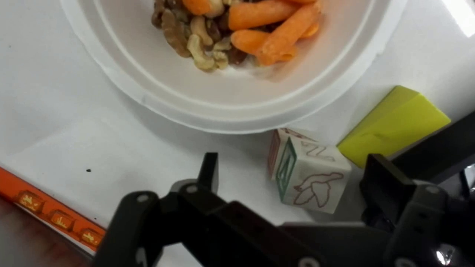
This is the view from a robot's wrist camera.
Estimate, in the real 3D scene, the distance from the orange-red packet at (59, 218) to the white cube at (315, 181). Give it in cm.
approximately 20.3 cm
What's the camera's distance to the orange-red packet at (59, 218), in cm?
approximately 21.8 cm
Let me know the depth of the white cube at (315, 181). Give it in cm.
approximately 14.2 cm
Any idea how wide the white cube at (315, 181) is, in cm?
approximately 4.6 cm
